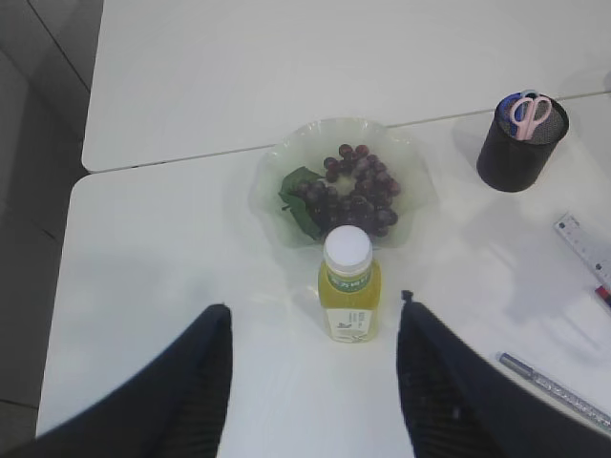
(1) Is the bottle to the gripper's left or to its right?
Solution: Right
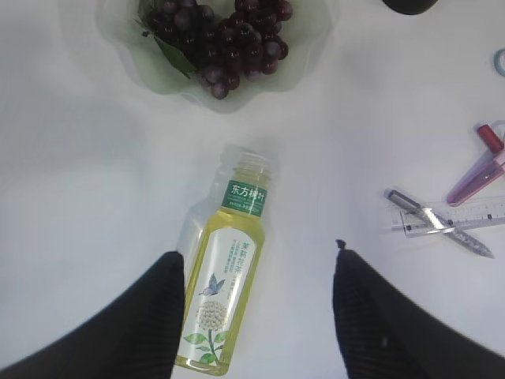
(2) Is the bottle at (x=222, y=275) to the gripper's left or to its right?
Solution: Left
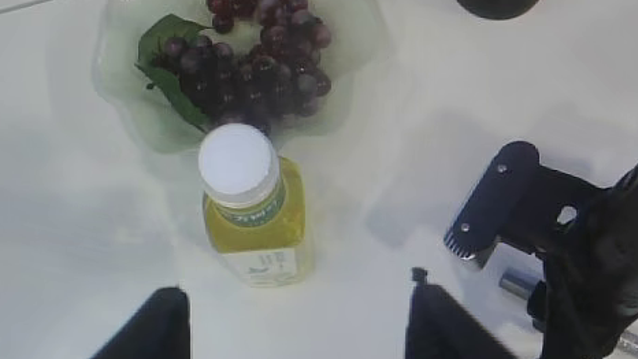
(3) Is the bottle to the gripper's left or to its right?
Solution: Left
